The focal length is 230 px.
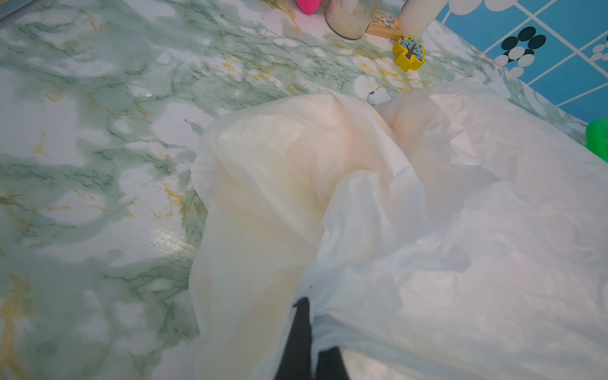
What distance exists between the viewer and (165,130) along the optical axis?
20.4 cm

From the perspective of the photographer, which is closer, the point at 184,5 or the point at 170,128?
the point at 170,128

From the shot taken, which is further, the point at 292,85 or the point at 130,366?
the point at 292,85

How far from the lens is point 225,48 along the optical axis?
250 millimetres

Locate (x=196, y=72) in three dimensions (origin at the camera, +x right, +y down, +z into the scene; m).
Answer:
(-0.109, -0.112, 0.230)

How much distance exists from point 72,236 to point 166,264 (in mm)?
64

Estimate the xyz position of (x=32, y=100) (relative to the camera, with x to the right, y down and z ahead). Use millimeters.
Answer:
(-212, -65, 179)

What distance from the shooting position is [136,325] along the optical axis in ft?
0.528

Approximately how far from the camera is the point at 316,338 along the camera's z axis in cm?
7.4

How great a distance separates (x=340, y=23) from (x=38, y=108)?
12.72 inches

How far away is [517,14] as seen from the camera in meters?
0.405

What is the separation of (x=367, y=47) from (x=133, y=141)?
0.314m

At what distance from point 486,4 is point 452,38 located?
0.273 ft

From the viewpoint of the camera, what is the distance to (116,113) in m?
0.195

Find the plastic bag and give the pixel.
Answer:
(430, 236)

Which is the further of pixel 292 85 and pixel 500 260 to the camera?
pixel 292 85

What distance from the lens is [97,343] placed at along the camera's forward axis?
0.153 metres

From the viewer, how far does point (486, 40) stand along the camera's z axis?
450 millimetres
